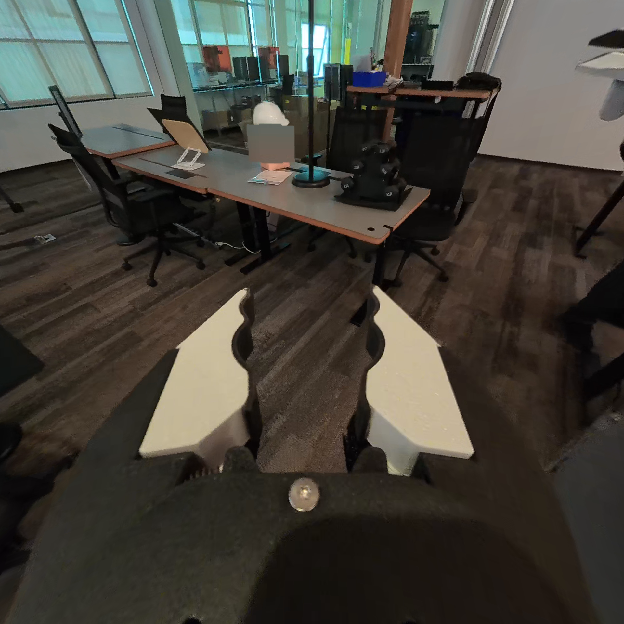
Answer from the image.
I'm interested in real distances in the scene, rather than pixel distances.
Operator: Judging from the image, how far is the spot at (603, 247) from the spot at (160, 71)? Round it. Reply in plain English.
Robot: ~7.2m
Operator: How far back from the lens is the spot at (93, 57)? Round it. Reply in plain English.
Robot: Looks like 4.3m.
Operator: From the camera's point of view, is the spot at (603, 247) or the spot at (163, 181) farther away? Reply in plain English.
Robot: The spot at (603, 247), by depth.
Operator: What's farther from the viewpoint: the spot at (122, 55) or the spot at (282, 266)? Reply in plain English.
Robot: That would be the spot at (122, 55).
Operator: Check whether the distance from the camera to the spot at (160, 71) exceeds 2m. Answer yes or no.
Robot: yes
